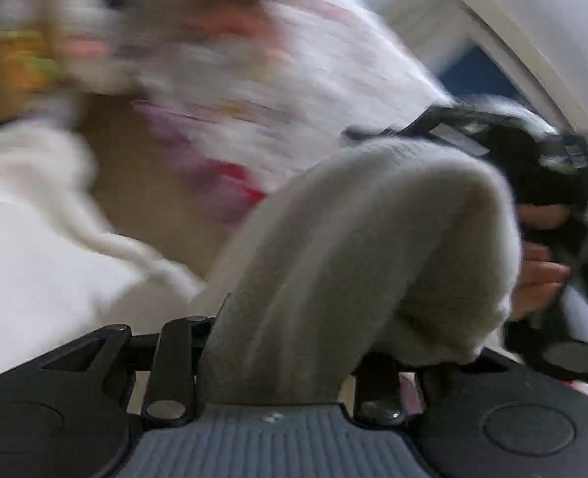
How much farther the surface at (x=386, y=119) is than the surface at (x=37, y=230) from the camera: 23.0 cm.
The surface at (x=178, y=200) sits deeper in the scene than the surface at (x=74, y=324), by 24.0 cm.
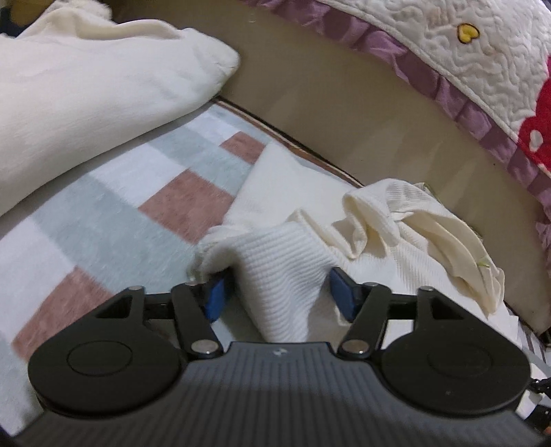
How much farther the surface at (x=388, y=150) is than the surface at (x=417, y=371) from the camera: 30.9 cm.
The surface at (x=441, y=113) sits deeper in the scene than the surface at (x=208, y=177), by 7.3 cm.
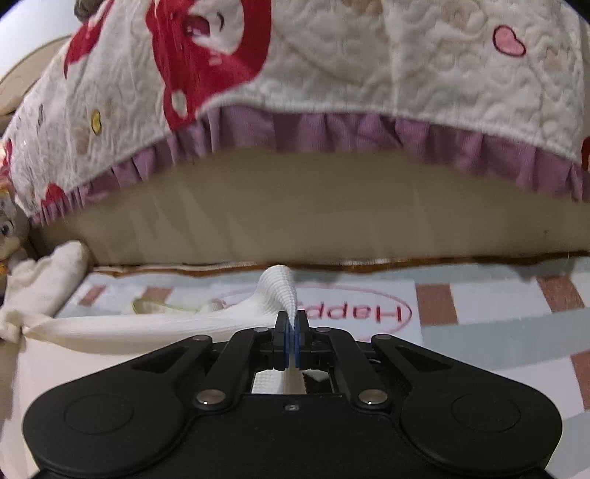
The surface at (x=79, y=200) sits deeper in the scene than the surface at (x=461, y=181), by 16.0 cm.
